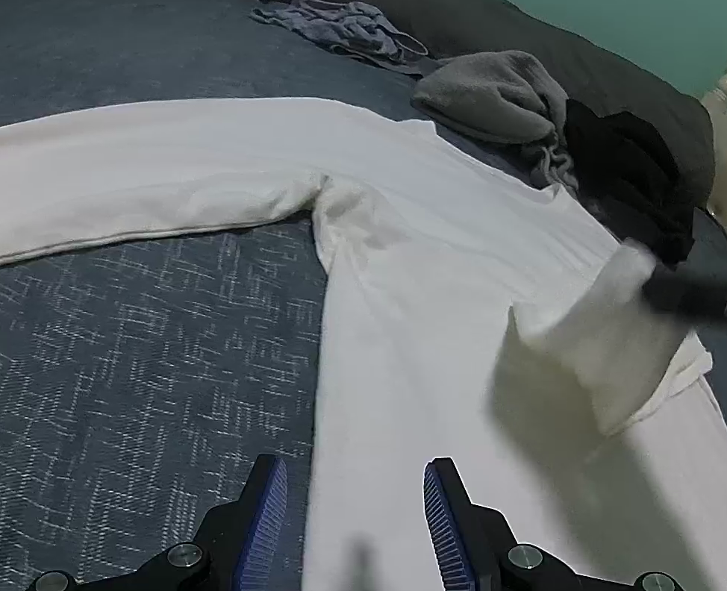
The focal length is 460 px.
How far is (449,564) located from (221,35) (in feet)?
2.159

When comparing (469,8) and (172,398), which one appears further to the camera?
(469,8)

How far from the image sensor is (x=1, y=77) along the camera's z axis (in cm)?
29.6

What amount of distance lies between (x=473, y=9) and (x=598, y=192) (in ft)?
1.774

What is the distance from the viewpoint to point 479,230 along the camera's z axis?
39.3 cm

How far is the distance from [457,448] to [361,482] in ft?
0.203

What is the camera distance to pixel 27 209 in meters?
0.202

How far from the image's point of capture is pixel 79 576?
115mm

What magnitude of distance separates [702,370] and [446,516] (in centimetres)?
52.2

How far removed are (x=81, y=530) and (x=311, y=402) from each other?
124 mm

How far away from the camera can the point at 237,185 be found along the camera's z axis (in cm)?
27.7

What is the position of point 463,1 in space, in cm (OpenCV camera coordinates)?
(21.9, -65.2, 84.9)

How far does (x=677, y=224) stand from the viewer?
654 millimetres

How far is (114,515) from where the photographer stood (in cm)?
13.7

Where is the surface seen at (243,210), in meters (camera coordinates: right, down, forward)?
(-0.072, -0.052, 0.270)

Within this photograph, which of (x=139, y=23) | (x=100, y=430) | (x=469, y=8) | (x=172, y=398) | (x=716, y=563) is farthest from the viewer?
(x=469, y=8)

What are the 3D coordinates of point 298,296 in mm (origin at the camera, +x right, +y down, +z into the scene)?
(-37, 0, 258)

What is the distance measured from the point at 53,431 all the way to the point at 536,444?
25.8 cm

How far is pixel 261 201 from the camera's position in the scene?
27.7 cm

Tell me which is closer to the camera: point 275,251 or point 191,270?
point 191,270

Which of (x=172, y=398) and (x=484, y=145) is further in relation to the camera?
(x=484, y=145)

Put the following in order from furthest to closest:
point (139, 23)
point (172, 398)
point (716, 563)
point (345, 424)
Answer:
point (139, 23), point (716, 563), point (345, 424), point (172, 398)

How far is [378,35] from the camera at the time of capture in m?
0.703
